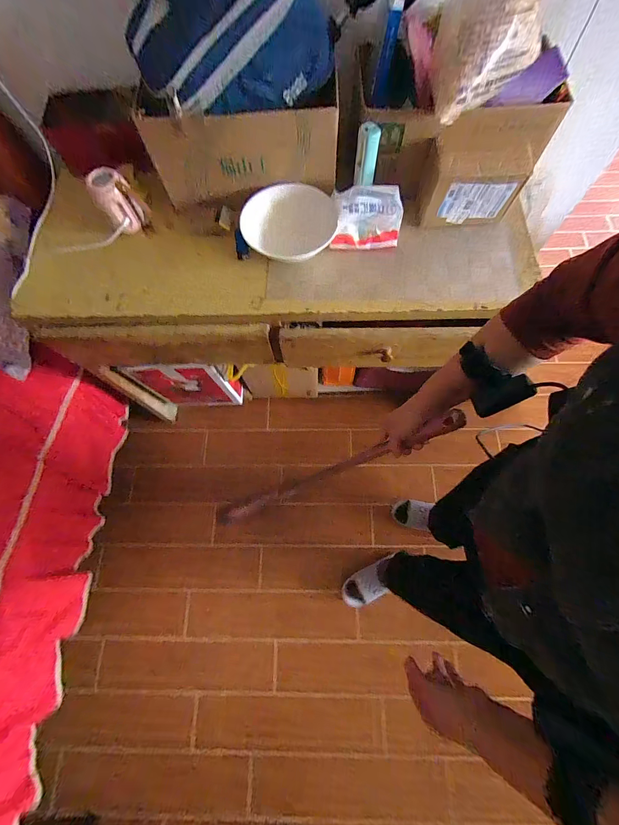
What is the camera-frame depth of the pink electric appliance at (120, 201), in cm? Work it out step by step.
Edge pixels: (93, 170), (141, 230)
True size across the line of sight ≈ 16.5 cm
Apparent size = √((141 - 93)² + (230 - 170)²) = 77 px
Focal length ≈ 320 px
Distance from the camera = focal length × true size / apparent size = 320 × 16.5 / 77 = 68.6 cm
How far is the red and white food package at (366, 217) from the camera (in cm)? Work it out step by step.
Edge pixels: (338, 217), (402, 217)
True size across the line of sight ≈ 13.5 cm
Apparent size = 402 - 338 = 64 px
Distance from the camera = focal length × true size / apparent size = 320 × 13.5 / 64 = 67.5 cm
